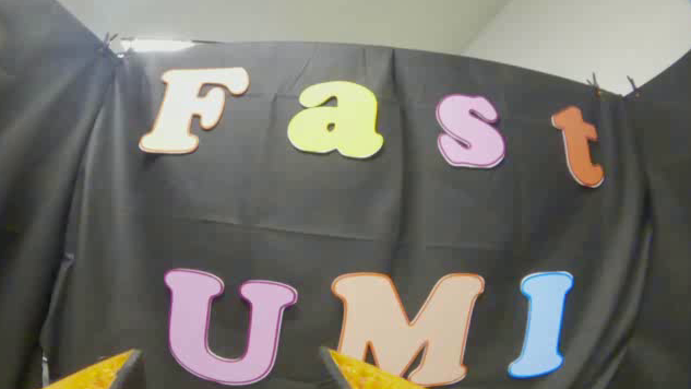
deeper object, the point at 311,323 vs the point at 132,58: The point at 132,58.
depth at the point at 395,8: 198 centimeters.
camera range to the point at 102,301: 72 centimeters.
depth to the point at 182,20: 192 centimeters.
